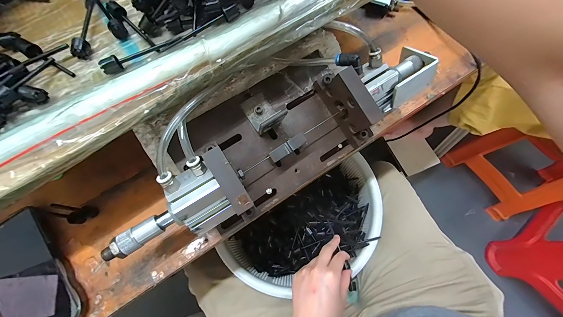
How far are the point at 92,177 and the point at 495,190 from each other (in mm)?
1299

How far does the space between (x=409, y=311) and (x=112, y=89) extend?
455mm

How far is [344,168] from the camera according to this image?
59.9 cm

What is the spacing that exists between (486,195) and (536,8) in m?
1.160

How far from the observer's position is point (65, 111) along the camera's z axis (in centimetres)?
21.1

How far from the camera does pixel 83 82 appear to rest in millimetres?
243

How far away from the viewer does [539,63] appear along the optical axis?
153mm

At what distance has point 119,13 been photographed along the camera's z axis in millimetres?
261

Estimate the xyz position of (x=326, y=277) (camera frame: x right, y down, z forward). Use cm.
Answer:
(6.1, 15.9, 32.7)

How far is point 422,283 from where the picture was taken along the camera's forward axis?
0.406 m

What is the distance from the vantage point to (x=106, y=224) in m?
0.328

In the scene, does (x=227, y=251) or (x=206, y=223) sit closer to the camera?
(x=206, y=223)

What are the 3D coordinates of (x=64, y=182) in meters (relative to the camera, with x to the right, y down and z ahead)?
(-0.308, 0.035, 0.348)

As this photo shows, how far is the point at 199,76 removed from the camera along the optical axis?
0.241 meters

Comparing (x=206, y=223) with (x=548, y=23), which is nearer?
(x=548, y=23)

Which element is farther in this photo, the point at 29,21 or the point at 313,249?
the point at 313,249

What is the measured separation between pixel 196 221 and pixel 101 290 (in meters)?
0.166

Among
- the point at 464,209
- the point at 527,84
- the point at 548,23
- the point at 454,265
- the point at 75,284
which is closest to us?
the point at 548,23

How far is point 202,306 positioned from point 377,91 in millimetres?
490

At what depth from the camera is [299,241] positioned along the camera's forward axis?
1.561 ft

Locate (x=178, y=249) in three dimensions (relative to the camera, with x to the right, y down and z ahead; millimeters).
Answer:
(-133, 117, 315)

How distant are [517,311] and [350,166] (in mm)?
961

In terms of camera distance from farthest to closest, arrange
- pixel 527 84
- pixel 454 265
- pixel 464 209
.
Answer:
pixel 464 209, pixel 454 265, pixel 527 84
